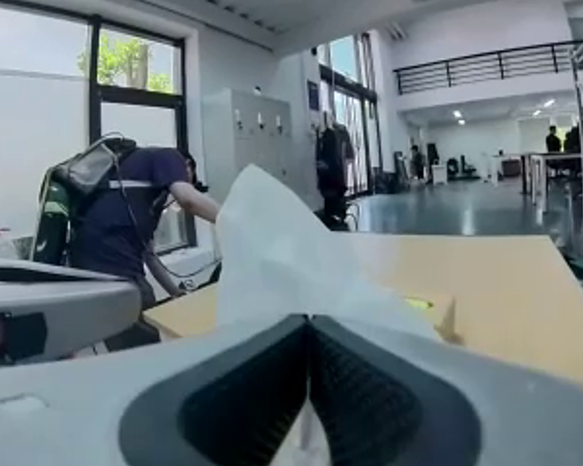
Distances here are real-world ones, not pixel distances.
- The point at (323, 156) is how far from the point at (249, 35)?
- Roughly 160.5 centimetres.
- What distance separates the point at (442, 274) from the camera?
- 81.4 centimetres, roughly.
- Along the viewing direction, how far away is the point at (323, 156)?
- The depth is 334.9 centimetres.
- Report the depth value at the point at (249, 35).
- The camera is 263.9 centimetres from the point at (249, 35).
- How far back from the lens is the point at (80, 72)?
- Approximately 182.9 centimetres.
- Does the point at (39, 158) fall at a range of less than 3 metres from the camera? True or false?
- true
